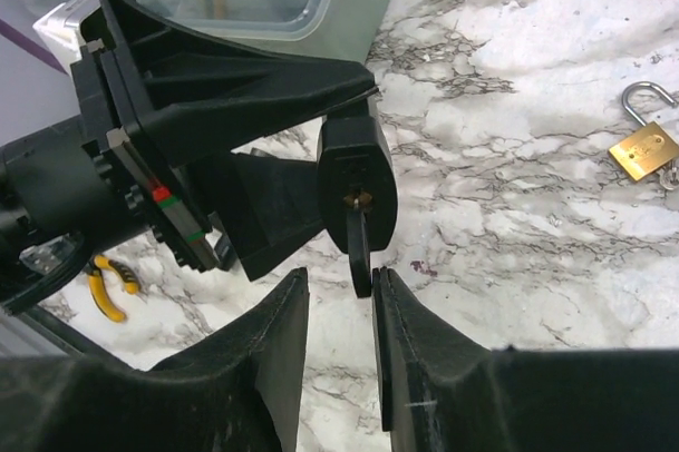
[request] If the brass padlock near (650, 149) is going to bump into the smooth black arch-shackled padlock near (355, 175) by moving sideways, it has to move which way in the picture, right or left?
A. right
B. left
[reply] B
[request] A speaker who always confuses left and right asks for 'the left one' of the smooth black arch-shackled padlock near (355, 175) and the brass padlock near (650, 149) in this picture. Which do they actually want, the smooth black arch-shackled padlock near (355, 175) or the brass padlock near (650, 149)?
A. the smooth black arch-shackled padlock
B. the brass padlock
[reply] B
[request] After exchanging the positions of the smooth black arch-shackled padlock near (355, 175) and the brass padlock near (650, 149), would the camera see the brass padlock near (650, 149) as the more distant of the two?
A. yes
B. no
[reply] B
